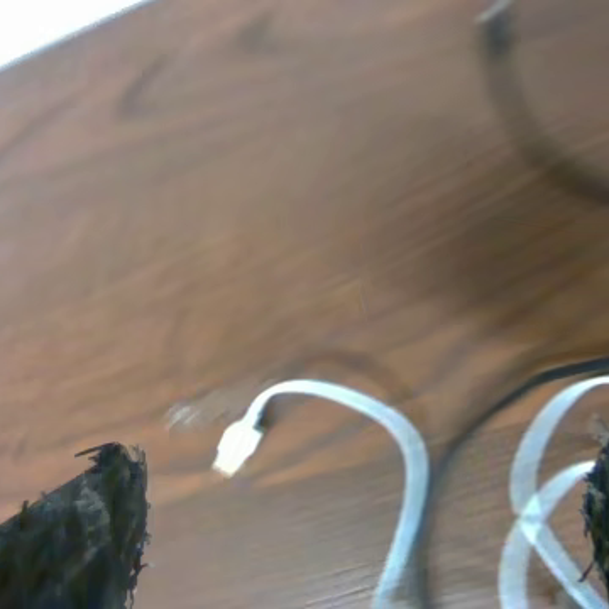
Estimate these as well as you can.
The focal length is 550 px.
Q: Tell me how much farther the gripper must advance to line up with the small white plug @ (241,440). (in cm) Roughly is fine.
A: About 15 cm.
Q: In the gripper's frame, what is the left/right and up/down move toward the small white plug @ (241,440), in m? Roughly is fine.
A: You'd move 0.06 m to the left and 0.11 m down.
